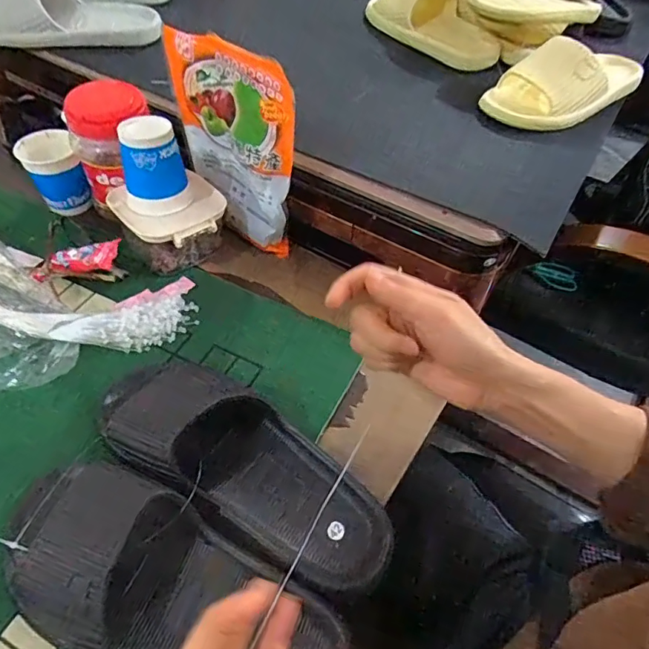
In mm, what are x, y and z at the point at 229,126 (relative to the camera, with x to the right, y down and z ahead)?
(-99, -206, 506)

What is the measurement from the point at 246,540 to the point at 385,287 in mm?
207

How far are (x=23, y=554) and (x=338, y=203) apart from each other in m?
0.432

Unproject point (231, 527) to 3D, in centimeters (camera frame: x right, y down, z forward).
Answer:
(-6.8, 14.9, 35.5)

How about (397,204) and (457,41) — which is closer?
(397,204)

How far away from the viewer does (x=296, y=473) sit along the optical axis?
388 millimetres

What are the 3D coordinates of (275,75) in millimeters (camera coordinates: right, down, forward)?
(-43, -219, 427)

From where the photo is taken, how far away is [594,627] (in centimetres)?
25.3

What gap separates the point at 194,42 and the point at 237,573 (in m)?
0.464

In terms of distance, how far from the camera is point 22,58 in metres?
0.702

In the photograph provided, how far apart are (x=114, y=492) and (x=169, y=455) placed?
4.6 centimetres

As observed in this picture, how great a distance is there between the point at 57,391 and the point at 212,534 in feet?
0.668

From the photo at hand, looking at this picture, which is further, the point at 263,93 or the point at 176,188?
the point at 176,188

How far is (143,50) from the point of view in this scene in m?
0.674

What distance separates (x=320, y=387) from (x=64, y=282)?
1.017 feet

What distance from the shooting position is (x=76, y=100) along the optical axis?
0.521 meters

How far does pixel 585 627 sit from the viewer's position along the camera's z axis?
0.846 ft

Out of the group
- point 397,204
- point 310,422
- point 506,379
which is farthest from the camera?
point 397,204

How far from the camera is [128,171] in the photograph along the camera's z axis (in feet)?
1.685

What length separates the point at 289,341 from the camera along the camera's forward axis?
0.496 metres

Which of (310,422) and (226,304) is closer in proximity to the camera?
(310,422)

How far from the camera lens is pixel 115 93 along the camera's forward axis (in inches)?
21.34

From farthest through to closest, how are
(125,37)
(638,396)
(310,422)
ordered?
(638,396)
(125,37)
(310,422)
